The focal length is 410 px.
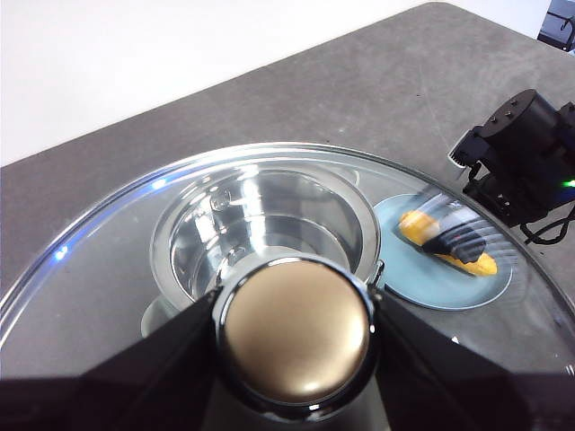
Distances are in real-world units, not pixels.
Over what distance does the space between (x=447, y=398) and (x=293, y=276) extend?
4.5 cm

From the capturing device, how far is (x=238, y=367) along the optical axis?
96 mm

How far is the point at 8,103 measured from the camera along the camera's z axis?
0.663 m

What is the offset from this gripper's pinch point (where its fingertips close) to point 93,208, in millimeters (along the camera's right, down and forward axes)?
(-91, -30, 54)

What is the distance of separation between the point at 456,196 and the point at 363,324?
0.375 feet

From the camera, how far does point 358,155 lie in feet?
0.705

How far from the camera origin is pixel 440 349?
8.9cm

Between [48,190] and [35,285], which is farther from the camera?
[48,190]

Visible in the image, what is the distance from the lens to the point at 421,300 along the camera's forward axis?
506 mm

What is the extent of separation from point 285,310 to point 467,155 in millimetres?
411

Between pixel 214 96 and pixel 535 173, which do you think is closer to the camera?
pixel 535 173

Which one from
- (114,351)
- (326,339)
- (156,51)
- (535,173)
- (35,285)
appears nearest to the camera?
(326,339)

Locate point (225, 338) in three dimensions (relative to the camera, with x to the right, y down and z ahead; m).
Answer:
(-0.017, 0.030, 0.100)

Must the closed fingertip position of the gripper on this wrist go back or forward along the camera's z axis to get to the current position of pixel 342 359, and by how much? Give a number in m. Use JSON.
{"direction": "back", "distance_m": 0.036}

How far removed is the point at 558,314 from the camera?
6.39 inches

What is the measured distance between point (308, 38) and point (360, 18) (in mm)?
158

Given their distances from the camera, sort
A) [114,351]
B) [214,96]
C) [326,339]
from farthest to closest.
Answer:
[214,96], [114,351], [326,339]

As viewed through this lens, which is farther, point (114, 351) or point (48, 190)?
point (48, 190)

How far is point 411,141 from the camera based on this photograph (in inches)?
28.35

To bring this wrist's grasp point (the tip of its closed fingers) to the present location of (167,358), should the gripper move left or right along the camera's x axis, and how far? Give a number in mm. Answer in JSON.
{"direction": "left", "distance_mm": 27}

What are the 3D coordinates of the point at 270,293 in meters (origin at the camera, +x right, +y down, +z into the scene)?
(-0.006, 0.020, 0.105)

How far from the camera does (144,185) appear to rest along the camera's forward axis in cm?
19.6

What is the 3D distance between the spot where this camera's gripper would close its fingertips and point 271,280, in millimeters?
28

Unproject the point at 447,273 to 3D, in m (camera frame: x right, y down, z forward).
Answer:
(0.201, 0.075, 0.536)

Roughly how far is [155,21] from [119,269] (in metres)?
0.464

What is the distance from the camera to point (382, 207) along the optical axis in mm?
607

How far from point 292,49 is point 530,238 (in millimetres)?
662
